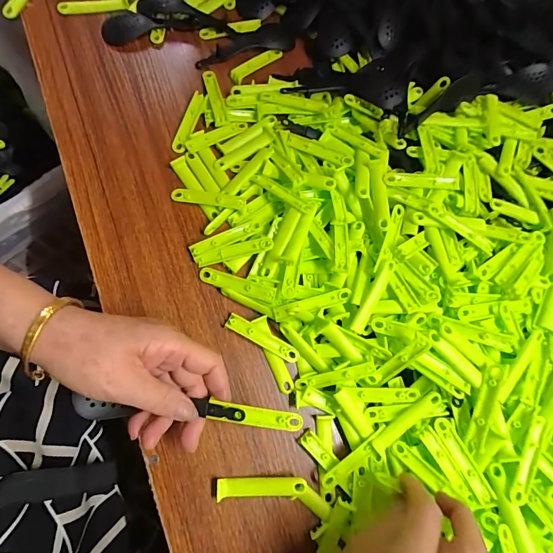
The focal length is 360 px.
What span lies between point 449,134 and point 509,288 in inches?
7.20

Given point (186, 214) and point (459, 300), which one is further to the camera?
point (186, 214)

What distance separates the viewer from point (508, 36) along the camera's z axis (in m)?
0.434

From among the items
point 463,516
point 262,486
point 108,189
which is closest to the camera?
point 463,516

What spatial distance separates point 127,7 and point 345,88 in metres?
0.269

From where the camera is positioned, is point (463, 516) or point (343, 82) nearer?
point (463, 516)

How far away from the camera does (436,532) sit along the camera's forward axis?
0.810 feet

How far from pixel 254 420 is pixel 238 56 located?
0.399m

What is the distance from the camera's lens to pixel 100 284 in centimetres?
33.8

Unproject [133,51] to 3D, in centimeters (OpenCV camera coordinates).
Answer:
(-16.4, -25.8, 41.6)

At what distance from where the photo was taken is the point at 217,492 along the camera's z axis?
309mm

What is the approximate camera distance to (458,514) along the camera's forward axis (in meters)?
0.269

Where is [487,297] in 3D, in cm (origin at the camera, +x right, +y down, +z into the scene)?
(19.7, 2.0, 33.8)

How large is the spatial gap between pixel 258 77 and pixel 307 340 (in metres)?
0.308

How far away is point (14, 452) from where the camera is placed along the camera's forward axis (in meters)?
0.309

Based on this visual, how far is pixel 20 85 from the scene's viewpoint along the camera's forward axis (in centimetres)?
64.0

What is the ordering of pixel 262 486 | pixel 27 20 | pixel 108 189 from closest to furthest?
pixel 262 486, pixel 108 189, pixel 27 20

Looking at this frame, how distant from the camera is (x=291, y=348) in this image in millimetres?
347

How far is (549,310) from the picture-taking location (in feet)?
1.117

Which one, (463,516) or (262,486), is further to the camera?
(262,486)

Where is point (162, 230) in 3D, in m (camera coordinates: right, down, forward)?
(-0.115, -0.047, 0.366)

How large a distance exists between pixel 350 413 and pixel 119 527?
290 millimetres

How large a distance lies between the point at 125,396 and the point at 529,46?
575 millimetres
